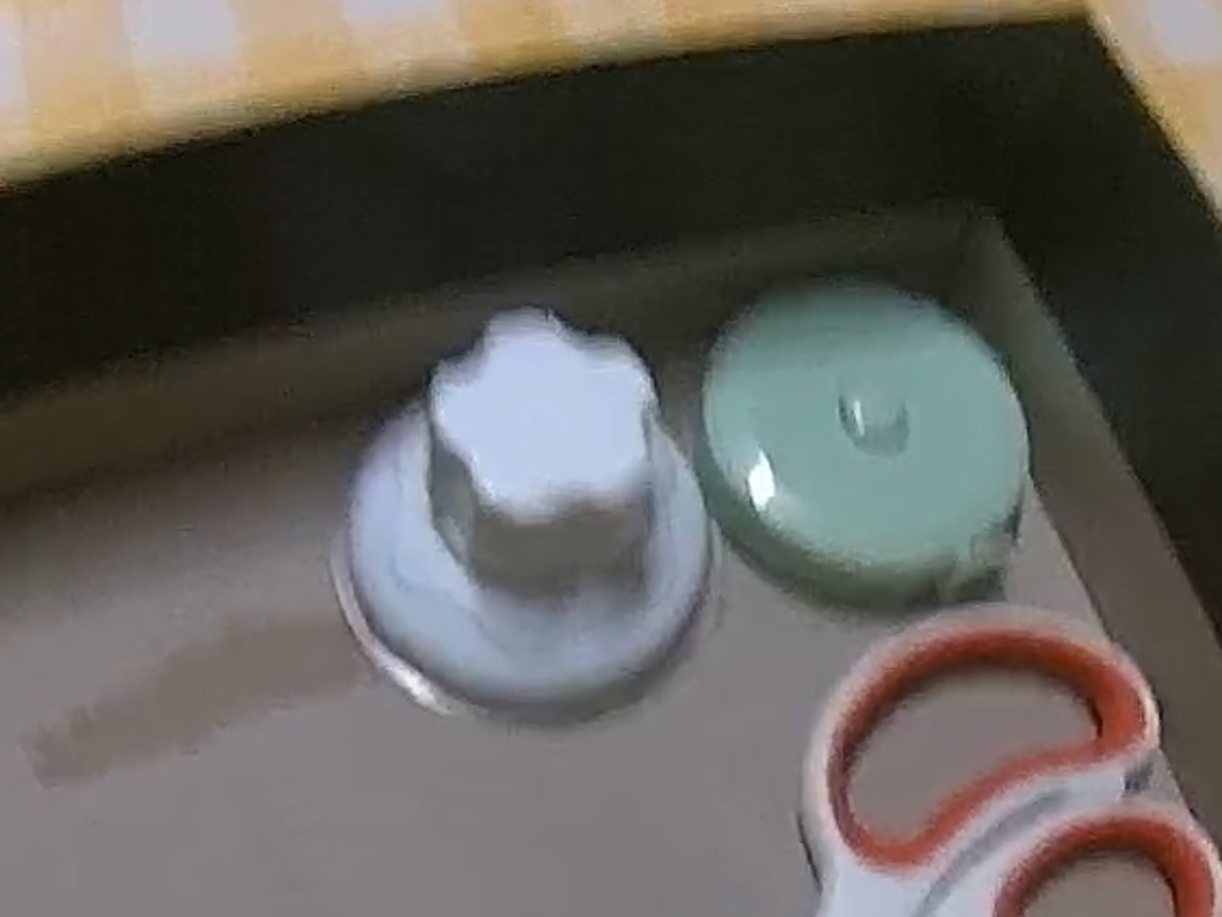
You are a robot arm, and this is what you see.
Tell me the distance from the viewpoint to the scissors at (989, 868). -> 21.8 cm
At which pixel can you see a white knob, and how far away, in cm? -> (544, 499), 19.5 cm
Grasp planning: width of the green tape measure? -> 5.0 cm
